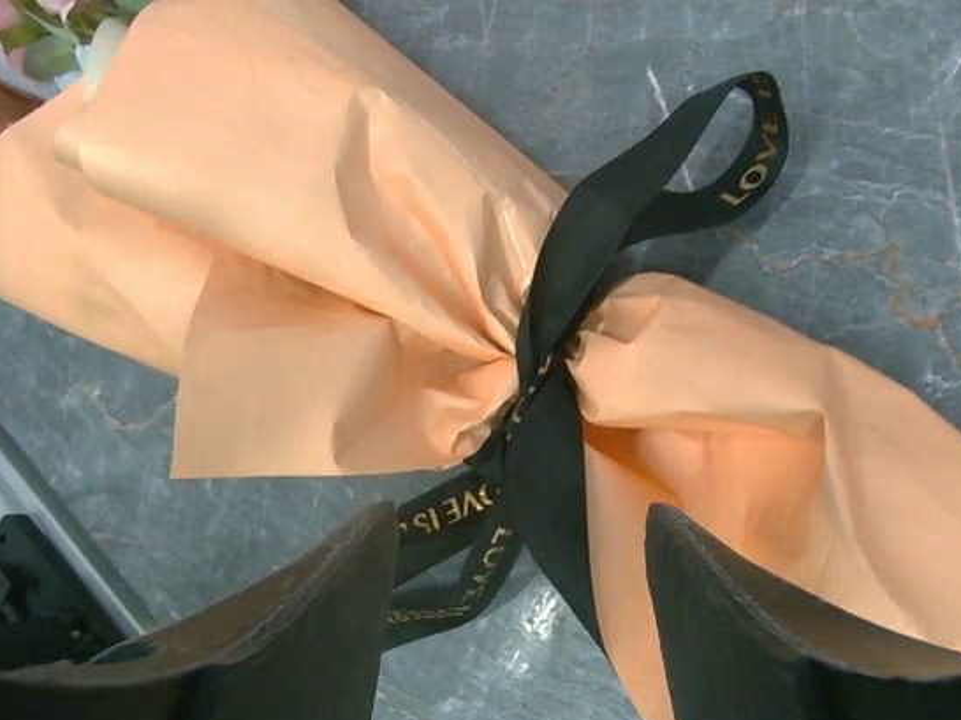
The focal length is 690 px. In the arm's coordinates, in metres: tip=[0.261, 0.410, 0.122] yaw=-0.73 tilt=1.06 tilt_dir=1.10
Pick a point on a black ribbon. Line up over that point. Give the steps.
Black ribbon: at (520, 497)
Where the gripper would land: (599, 519)
Offset right in the picture ≈ -0.024 m
Offset up in the picture ≈ 0.006 m
Picture right, in the arm's axes = (cos(yaw), sin(yaw)) = (cos(-0.73), sin(-0.73)) = (0.745, -0.667)
Picture up, in the arm's axes = (-sin(yaw), cos(yaw)) = (0.667, 0.745)
Move = offset right * picture right + offset up * picture up = -0.024 * (0.745, -0.667) + 0.006 * (0.667, 0.745) = (-0.014, 0.020) m
Target = tip + move = (0.261, 0.410) + (-0.014, 0.020) = (0.247, 0.430) m
Distance to move = sqrt((-0.014)^2 + 0.020^2) = 0.024 m
Lined up before the move (within 0.02 m)? 0.024 >= 0.02, so no
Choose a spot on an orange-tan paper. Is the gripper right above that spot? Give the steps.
Orange-tan paper: at (270, 215)
Where the gripper would land: (599, 519)
Offset right in the picture ≈ -0.097 m
Offset up in the picture ≈ 0.097 m
Picture right, in the arm's axes = (cos(yaw), sin(yaw)) = (cos(-0.73), sin(-0.73)) = (0.745, -0.667)
Picture up, in the arm's axes = (-sin(yaw), cos(yaw)) = (0.667, 0.745)
Move = offset right * picture right + offset up * picture up = -0.097 * (0.745, -0.667) + 0.097 * (0.667, 0.745) = (-0.008, 0.137) m
Target = tip + move = (0.261, 0.410) + (-0.008, 0.137) = (0.253, 0.547) m
Distance to move = sqrt((-0.008)^2 + 0.137^2) = 0.137 m
Lined up (within 0.02 m)? 0.137 >= 0.02, so no
